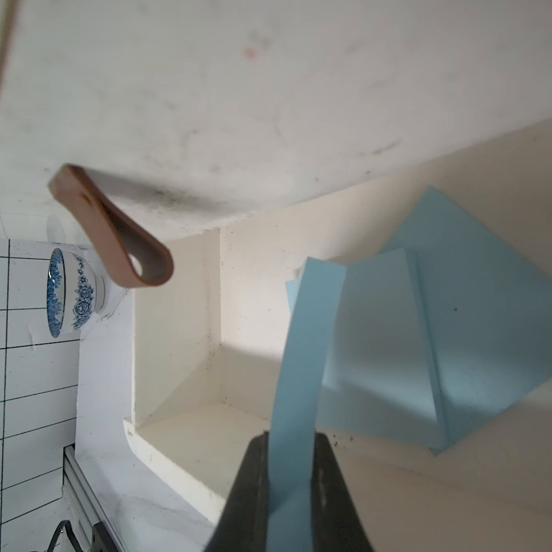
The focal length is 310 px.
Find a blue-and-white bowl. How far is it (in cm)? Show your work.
Pixel: (75, 288)
Opposite edges: (75, 255), (75, 329)
Apparent span = 329 − 255 = 74 px
True span ≈ 9.7 cm
Depth = focal length × true span ÷ apparent span = 310 × 9.7 ÷ 74 = 40.6 cm
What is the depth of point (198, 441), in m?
0.18
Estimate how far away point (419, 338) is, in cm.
13.4
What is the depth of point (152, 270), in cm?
8.4
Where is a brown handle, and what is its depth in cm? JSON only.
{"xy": [118, 238], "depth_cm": 7.6}
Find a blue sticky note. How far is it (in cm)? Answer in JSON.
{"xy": [510, 328], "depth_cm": 11.6}
